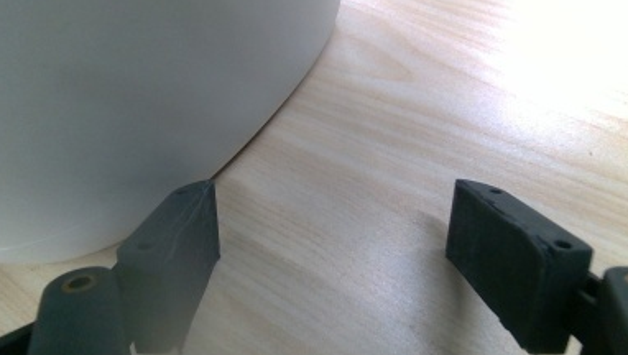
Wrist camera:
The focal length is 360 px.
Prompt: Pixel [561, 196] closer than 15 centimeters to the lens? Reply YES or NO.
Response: YES

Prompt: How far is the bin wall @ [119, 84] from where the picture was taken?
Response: That's 8.5 centimeters.

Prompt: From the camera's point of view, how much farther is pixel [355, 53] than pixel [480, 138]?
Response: 2.2 centimeters, approximately.

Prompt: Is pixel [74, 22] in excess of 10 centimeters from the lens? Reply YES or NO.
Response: NO

